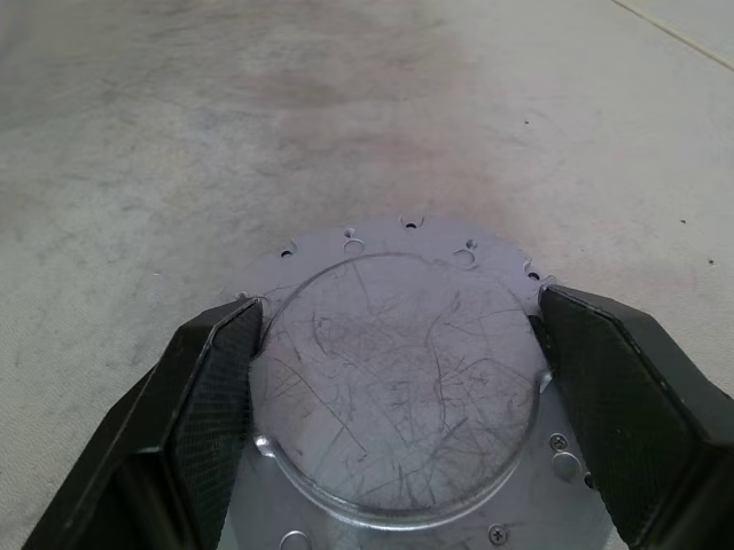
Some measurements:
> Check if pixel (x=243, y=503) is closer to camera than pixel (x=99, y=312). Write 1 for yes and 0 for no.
1
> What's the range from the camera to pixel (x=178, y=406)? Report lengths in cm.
6.1 centimeters
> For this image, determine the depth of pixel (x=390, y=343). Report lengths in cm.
9.4 centimeters
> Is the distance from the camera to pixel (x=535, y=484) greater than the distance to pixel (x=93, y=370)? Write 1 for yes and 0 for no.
0
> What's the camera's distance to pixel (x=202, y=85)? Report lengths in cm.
23.2 centimeters
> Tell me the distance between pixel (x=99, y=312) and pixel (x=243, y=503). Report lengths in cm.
10.5 centimeters
